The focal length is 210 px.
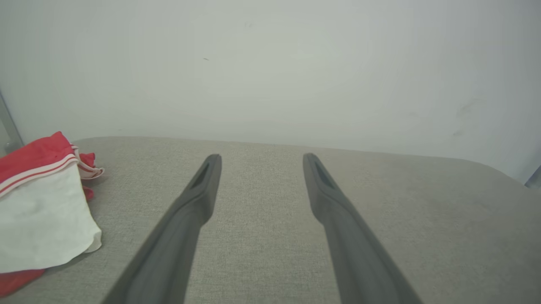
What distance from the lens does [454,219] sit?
12.40 inches

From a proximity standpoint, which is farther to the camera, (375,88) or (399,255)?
(375,88)

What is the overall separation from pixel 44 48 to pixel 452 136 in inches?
50.54

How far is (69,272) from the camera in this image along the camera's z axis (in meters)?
0.193

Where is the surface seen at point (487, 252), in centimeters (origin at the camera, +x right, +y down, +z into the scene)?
(30.5, 15.0, 26.4)

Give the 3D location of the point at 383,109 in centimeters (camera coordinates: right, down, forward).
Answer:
(35.9, -11.1, 64.3)

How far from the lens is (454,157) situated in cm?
74.4

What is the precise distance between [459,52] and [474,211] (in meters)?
0.492

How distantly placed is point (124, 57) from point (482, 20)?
987 millimetres

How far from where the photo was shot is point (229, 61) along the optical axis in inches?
21.79

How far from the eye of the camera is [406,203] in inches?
13.34

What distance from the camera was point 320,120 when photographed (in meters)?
0.647

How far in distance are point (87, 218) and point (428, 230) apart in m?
0.458

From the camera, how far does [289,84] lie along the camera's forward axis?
1.936 ft

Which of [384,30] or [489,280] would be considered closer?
[489,280]

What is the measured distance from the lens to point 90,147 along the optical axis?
411mm

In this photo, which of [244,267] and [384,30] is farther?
[384,30]
